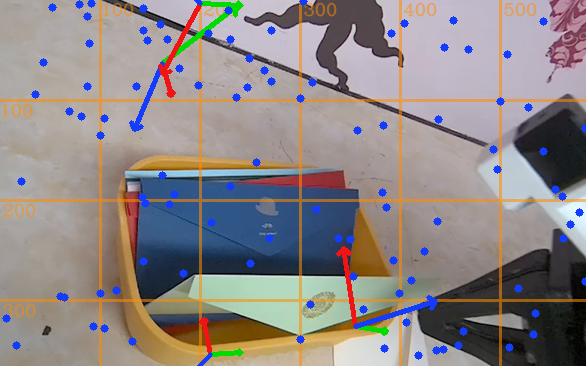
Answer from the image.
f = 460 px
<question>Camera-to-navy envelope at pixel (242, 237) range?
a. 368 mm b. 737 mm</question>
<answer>a</answer>
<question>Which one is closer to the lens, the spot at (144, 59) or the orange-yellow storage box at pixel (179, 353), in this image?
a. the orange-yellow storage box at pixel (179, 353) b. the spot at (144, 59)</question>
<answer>a</answer>
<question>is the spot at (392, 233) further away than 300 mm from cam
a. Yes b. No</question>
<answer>a</answer>
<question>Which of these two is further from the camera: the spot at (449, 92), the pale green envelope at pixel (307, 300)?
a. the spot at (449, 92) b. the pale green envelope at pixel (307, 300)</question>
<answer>a</answer>
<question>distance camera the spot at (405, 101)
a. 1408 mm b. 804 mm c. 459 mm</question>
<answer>b</answer>
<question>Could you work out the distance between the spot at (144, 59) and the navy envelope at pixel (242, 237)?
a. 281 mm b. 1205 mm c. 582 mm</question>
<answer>a</answer>
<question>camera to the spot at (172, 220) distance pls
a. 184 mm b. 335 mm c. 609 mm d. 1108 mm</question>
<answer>b</answer>
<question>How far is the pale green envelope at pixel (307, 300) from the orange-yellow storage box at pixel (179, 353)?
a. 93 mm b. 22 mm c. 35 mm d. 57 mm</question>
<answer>a</answer>
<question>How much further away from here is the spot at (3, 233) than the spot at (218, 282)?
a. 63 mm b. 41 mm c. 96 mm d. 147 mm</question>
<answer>a</answer>
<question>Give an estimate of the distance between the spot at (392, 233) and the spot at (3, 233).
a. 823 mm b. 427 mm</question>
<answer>b</answer>
